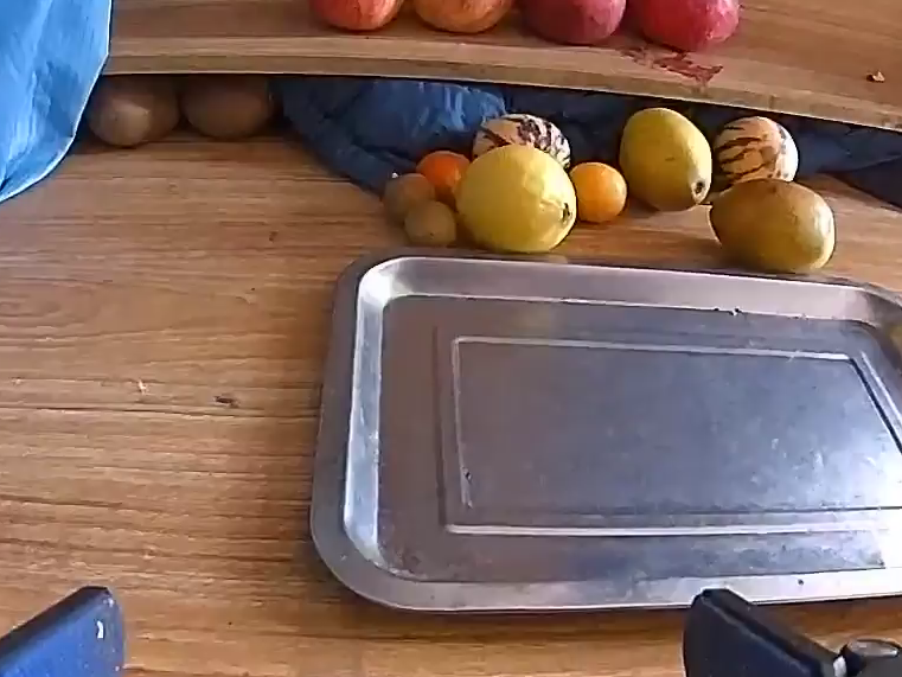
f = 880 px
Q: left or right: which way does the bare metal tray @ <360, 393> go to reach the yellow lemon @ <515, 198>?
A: Right.
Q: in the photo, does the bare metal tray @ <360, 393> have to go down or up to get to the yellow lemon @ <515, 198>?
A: Up.
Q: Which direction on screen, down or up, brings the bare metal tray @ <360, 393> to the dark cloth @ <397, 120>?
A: Up.
